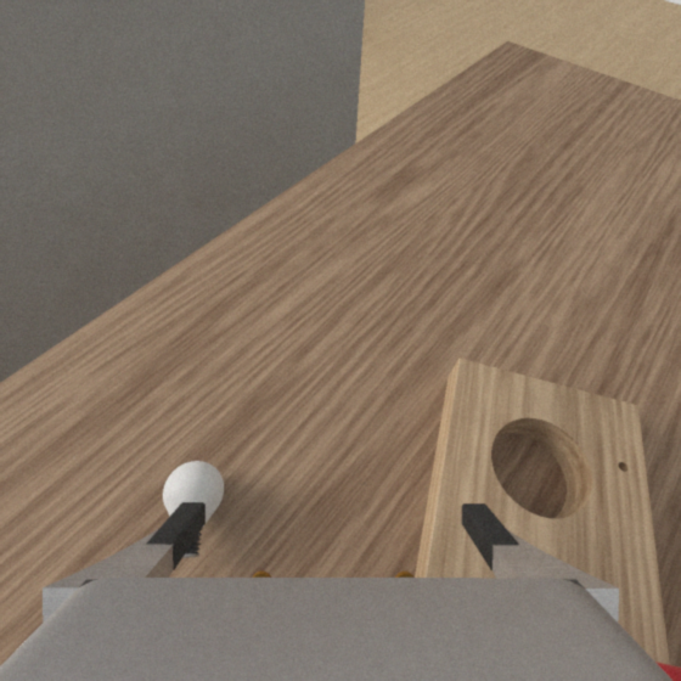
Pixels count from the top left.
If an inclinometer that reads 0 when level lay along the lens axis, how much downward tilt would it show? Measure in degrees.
58
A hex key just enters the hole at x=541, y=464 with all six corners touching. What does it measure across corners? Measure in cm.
4.7
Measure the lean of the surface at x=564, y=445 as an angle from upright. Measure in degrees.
0
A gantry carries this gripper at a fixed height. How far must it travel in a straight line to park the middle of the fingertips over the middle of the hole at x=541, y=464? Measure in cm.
10.3
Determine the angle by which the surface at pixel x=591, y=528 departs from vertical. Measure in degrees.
90
